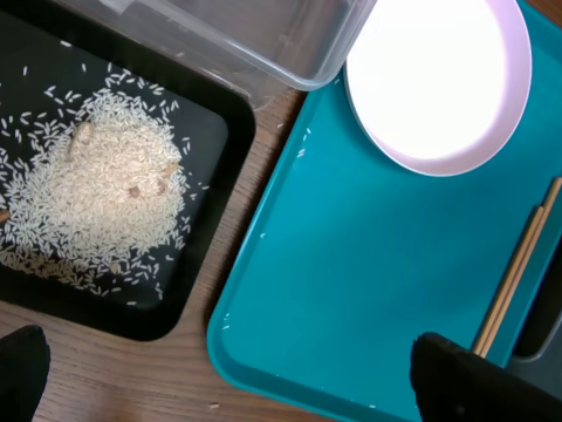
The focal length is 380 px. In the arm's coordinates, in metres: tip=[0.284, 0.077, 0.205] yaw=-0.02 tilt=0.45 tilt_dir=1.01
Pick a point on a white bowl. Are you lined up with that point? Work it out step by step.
White bowl: pixel (439, 62)
Where the gripper would land: (165, 235)
Offset right in the image ~ 0.246 m
Offset up in the image ~ 0.153 m
Image right, in the arm's axes = (cos(yaw), sin(yaw)) = (cos(-0.02), sin(-0.02)) = (1.000, -0.020)
Image up, in the arm's axes = (-sin(yaw), cos(yaw)) = (0.020, 1.000)
Move = offset right * image right + offset up * image up = 0.246 * (1.000, -0.020) + 0.153 * (0.020, 1.000) = (0.249, 0.148) m
New position = tip + move = (0.284, 0.077) + (0.249, 0.148) = (0.533, 0.225) m
Length of the move = sqrt(0.249**2 + 0.148**2) = 0.290 m
Lined up (within 0.02 m)? 0.290 >= 0.02, so no
